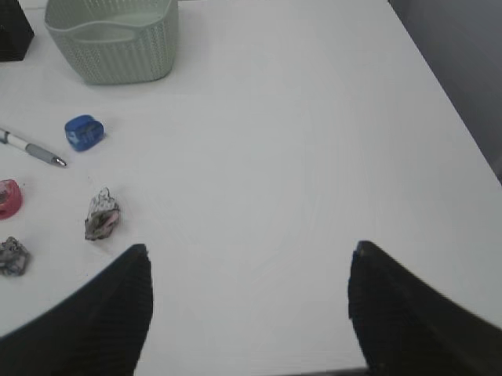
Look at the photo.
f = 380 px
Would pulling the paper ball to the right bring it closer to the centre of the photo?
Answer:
Yes
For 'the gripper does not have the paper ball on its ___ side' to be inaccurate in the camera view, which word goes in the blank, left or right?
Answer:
Left
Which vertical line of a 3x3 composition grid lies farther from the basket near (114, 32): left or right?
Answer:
Right
